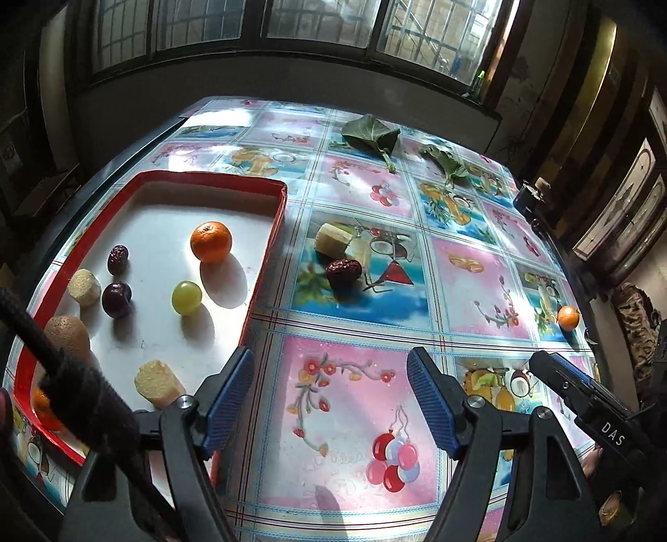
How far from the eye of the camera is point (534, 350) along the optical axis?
0.715 feet

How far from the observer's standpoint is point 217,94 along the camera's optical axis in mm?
940

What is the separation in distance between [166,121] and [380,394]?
62.1 centimetres

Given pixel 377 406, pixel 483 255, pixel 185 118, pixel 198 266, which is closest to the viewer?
pixel 377 406

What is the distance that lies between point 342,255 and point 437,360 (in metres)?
0.12

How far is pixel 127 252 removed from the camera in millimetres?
186

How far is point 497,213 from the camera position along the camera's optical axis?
0.38m

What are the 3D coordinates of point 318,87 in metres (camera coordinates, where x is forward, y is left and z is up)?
(0.965, 0.058, 0.925)

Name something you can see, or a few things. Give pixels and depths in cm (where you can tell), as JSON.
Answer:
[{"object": "kiwi", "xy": [67, 336]}, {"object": "green grape", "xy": [186, 296], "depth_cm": 16.4}, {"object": "red-rimmed white tray", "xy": [274, 216]}, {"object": "red date", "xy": [344, 272], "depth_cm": 21.2}]

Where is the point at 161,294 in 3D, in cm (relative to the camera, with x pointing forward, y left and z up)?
(18.0, 14.1, -1.1)

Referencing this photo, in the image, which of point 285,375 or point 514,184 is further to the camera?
point 514,184

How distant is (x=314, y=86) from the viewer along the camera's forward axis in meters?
0.96

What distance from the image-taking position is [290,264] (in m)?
0.23

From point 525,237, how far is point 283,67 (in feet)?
3.95

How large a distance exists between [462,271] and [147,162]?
1.567ft

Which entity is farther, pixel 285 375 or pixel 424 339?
pixel 424 339

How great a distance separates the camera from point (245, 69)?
86.3 cm

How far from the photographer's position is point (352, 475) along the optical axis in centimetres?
13.3
